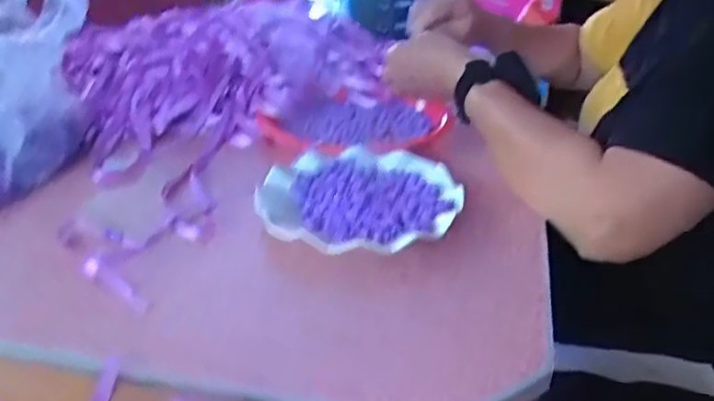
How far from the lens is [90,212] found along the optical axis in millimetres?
589

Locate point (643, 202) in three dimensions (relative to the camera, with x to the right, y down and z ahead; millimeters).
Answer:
(240, 2, 530)

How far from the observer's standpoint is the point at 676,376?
61.8 centimetres

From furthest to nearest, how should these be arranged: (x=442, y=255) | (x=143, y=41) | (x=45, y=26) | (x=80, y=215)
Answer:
(x=143, y=41)
(x=45, y=26)
(x=80, y=215)
(x=442, y=255)

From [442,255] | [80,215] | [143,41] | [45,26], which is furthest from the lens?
[143,41]

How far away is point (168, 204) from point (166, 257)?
112 mm

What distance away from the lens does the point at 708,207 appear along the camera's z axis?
540 millimetres

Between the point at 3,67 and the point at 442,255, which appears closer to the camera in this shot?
the point at 442,255

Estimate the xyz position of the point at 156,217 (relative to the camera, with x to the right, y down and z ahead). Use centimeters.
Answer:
(-19.8, 1.7, 62.6)

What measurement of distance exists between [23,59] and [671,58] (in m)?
0.700

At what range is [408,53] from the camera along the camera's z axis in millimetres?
729

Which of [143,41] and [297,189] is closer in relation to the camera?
[297,189]

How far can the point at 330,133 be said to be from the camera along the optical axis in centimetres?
73.1

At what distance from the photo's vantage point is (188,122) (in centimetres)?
77.7

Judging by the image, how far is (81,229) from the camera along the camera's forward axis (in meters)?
0.569

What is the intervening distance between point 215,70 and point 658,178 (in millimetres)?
544

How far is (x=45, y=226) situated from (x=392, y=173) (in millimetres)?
328

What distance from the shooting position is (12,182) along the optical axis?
60.5 cm

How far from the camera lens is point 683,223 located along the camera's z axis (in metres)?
0.549

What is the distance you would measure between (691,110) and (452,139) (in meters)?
0.298

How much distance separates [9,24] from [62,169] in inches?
7.45

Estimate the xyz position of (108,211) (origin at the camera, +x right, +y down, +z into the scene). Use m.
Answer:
(-0.237, 0.010, 0.604)
